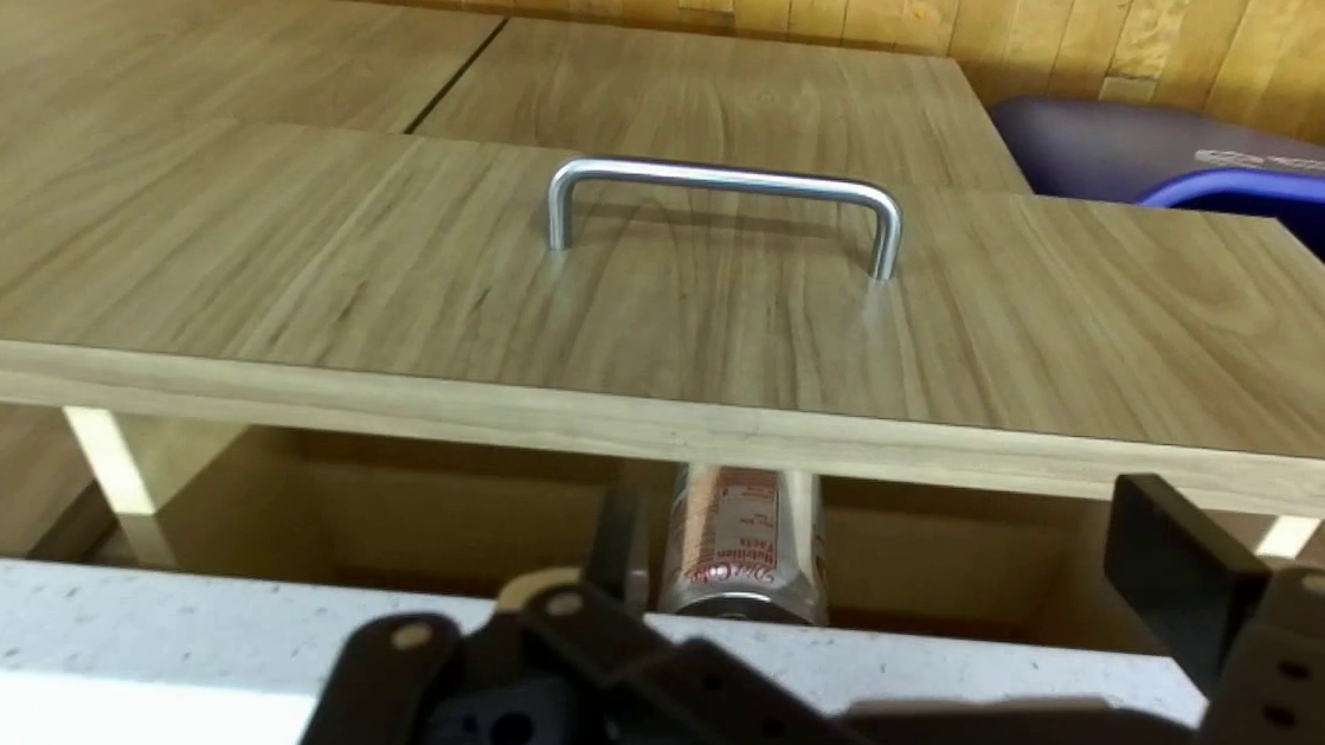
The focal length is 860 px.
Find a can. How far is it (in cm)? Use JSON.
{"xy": [740, 572], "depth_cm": 27.4}
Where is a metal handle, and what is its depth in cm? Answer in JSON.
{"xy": [667, 173], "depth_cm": 27.2}
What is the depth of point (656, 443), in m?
0.234
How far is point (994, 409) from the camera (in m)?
0.236
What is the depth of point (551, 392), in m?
0.227
